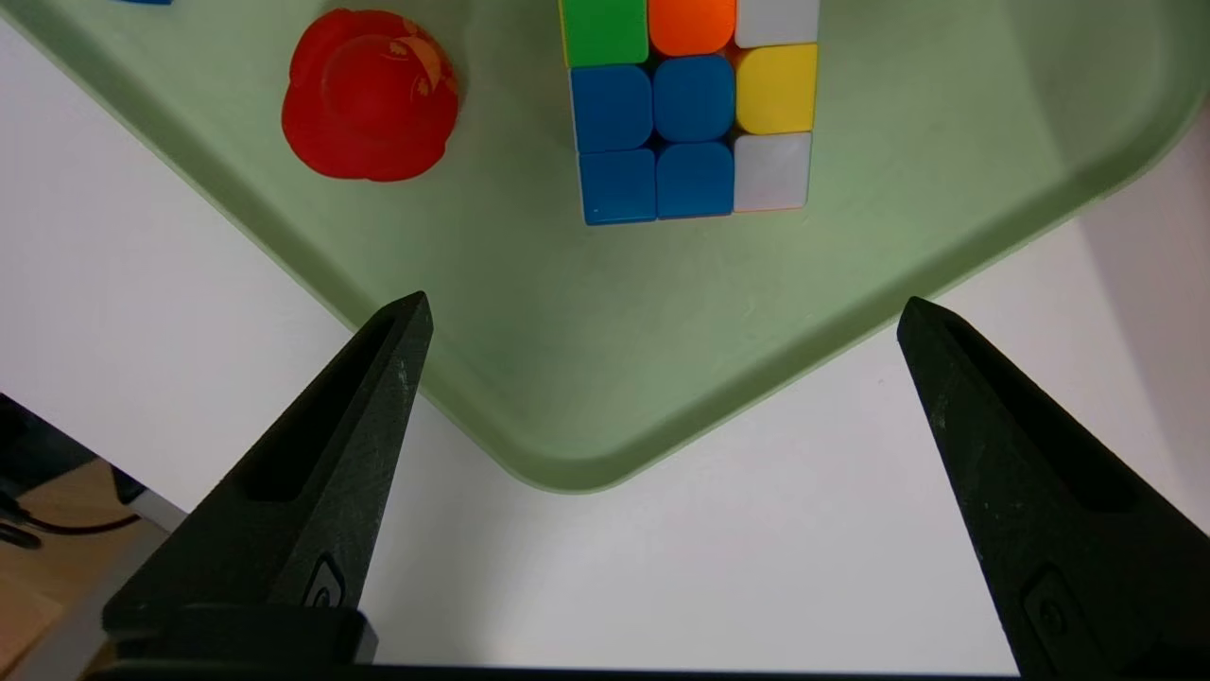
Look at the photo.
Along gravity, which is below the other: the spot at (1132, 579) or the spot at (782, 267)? The spot at (782, 267).
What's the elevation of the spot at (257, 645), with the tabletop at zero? 6.7 inches.
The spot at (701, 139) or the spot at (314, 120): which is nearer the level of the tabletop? The spot at (314, 120).
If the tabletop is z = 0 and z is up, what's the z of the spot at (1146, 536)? 6.2 inches.
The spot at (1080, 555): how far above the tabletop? 6.2 inches.
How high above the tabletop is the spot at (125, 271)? 0.0 inches.
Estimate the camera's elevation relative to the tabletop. 8.1 inches.
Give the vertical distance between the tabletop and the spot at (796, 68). 2.3 inches.
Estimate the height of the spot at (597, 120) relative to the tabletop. 2.3 inches.
